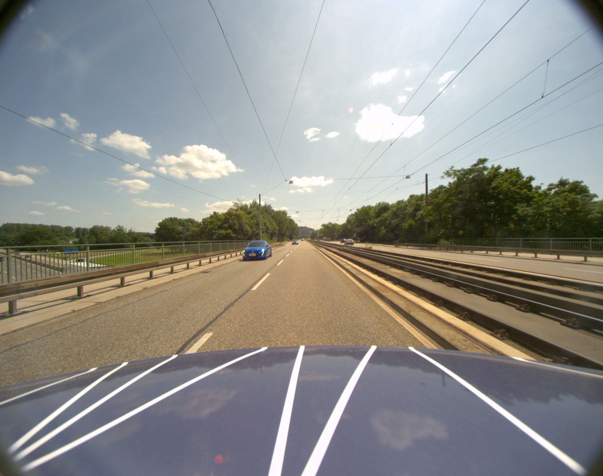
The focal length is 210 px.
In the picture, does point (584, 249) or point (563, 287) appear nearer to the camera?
point (563, 287)

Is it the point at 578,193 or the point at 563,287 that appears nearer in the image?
the point at 563,287

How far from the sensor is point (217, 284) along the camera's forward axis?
806 centimetres

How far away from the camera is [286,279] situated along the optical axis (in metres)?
8.63

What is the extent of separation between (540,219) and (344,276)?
77.2 feet

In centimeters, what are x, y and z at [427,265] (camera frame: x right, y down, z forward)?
(739, 146, 1254)

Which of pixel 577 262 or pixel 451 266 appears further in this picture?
pixel 577 262

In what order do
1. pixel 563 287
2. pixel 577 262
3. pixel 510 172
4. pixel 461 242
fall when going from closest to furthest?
pixel 563 287 → pixel 577 262 → pixel 510 172 → pixel 461 242

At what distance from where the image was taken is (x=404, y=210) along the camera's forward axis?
45.3 m

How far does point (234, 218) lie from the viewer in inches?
1653

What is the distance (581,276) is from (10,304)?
59.3ft

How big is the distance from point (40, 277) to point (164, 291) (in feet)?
15.3

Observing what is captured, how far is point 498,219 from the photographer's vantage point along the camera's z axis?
88.2ft

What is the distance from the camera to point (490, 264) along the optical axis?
1286 centimetres

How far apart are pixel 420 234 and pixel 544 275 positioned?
33.1 m

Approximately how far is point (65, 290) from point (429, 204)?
40.9 meters

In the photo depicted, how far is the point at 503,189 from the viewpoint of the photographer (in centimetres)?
2381

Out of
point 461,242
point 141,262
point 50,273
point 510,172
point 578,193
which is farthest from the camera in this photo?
point 461,242

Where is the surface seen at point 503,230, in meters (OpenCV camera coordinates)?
(24.26, -1.14, 25.60)

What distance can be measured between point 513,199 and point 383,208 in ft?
170

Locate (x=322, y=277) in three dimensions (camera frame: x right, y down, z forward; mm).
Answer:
(861, 1585, 9107)

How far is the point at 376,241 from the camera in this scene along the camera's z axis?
69.4 m

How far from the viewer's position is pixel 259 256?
49.9 feet
